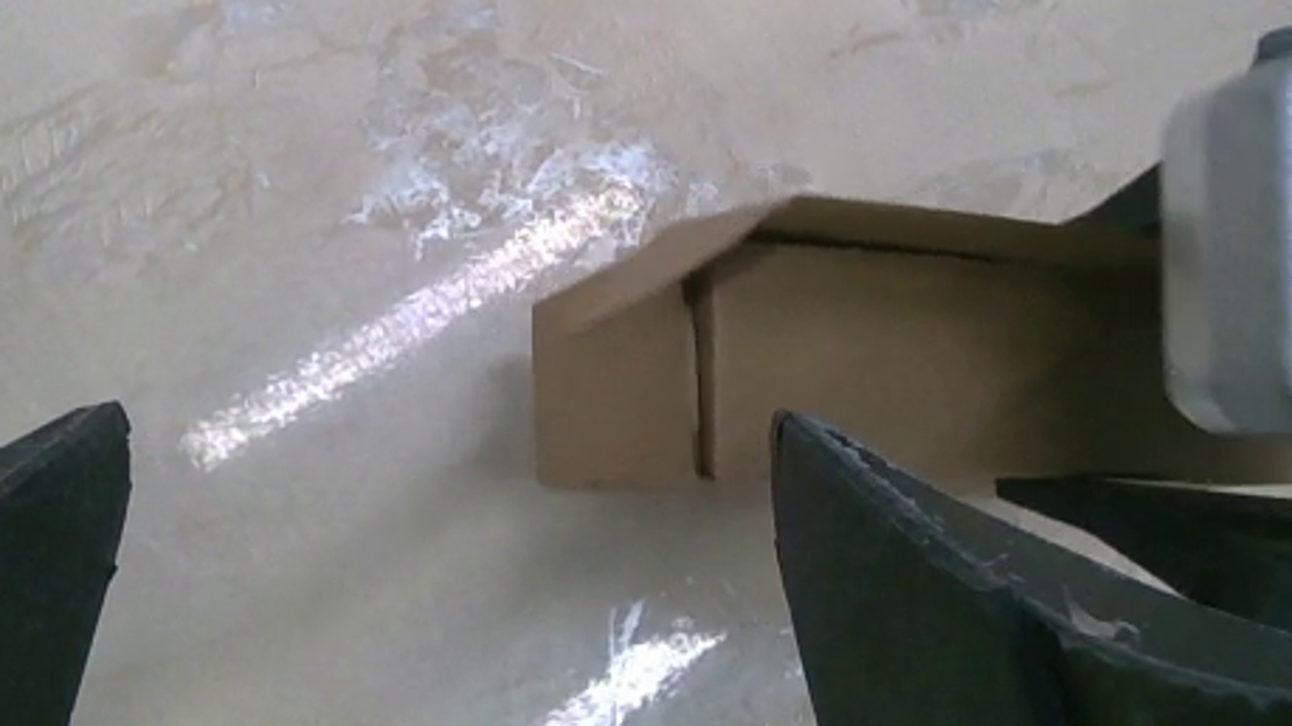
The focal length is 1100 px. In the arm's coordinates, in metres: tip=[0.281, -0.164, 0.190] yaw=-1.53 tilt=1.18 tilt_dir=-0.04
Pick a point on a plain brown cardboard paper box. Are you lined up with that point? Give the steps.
Plain brown cardboard paper box: pixel (983, 350)
Going straight down, the gripper lands at: (345, 534)
Error right in the picture ≈ 0.123 m
Error up in the picture ≈ 0.030 m
Picture right, in the arm's axes = (cos(yaw), sin(yaw)) = (cos(-1.53), sin(-1.53)) = (0.041, -0.999)
Picture up, in the arm's axes = (-sin(yaw), cos(yaw)) = (0.999, 0.041)
Move = error right × picture right + error up × picture up = 0.123 × (0.041, -0.999) + 0.030 × (0.999, 0.041) = (0.035, -0.122) m
Goal = tip + move = (0.281, -0.164) + (0.035, -0.122) = (0.316, -0.286) m
Length of the move = √(0.035² + (-0.122)²) = 0.127 m
Lined up (within 0.02 m)? 0.127 ≥ 0.02, so no
